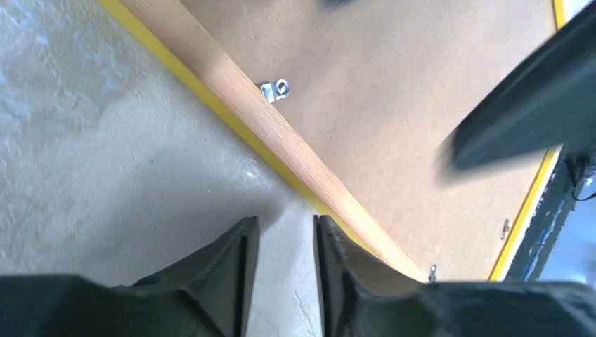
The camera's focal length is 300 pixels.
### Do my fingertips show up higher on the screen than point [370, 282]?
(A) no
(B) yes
(B) yes

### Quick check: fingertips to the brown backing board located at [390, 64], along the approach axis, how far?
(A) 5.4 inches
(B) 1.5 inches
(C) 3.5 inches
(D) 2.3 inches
(C) 3.5 inches

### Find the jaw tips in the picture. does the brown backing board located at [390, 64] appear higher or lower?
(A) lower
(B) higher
(B) higher

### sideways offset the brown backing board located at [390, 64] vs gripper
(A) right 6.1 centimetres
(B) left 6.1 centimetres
(A) right 6.1 centimetres

